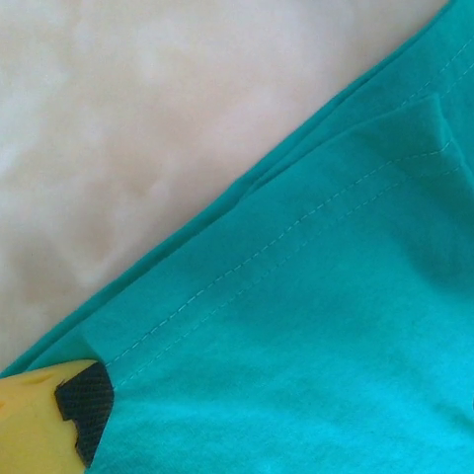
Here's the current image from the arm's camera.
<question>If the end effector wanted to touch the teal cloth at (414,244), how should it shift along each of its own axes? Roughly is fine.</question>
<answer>Right 4 centimeters; up 2 centimeters; forward 4 centimeters.</answer>
